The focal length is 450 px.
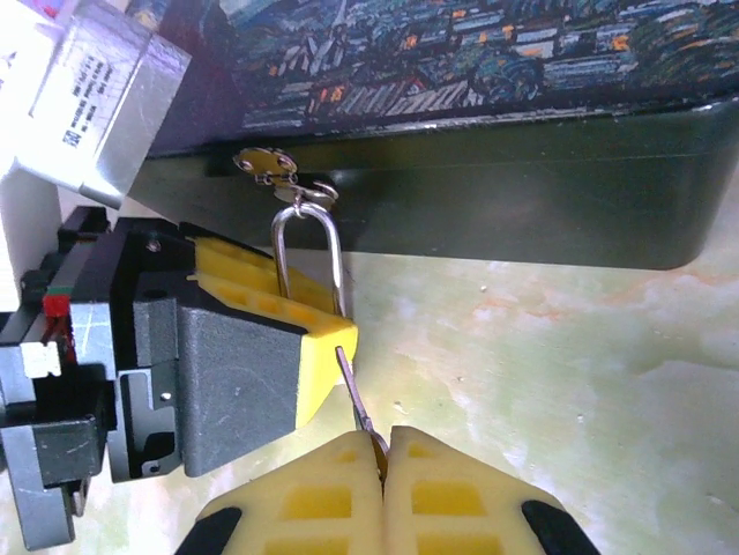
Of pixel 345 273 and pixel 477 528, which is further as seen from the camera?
pixel 345 273

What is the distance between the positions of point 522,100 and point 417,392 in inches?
4.46

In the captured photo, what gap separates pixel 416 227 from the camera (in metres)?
0.163

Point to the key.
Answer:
(356, 399)

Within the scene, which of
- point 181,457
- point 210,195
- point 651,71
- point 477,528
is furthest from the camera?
point 210,195

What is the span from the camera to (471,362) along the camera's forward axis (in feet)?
0.546

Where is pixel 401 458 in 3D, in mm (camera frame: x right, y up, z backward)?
(5, -31, -77)

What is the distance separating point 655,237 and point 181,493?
216mm

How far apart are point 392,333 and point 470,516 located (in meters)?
0.125

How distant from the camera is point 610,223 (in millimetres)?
127

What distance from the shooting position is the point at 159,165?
0.531ft

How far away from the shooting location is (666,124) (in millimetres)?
84

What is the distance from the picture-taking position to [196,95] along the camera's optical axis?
0.156 meters

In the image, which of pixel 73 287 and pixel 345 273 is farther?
pixel 345 273

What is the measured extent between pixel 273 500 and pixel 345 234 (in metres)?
0.131

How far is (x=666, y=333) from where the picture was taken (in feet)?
0.465

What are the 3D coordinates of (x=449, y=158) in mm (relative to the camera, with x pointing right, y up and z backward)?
(19, 30, -112)

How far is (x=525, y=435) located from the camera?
5.89 inches
